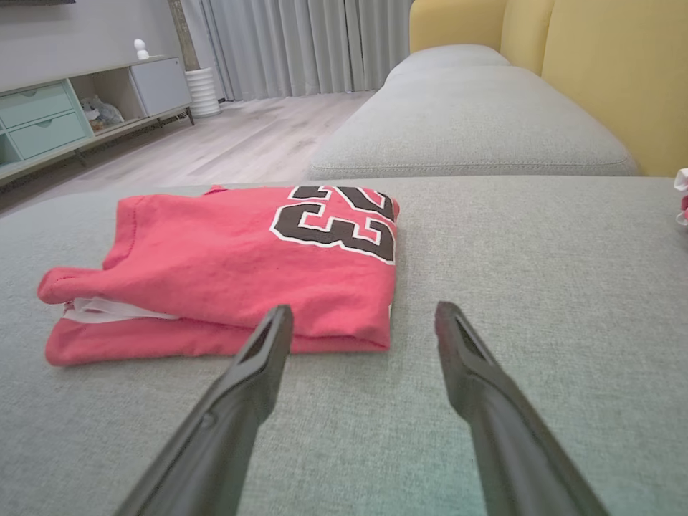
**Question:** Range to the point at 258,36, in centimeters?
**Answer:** 353.4

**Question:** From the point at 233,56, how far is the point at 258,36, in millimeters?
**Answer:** 341

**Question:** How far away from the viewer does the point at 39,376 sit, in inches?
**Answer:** 8.2

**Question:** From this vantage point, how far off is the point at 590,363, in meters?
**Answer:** 0.162

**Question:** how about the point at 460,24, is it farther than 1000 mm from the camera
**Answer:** yes

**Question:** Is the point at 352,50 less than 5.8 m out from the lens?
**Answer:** yes

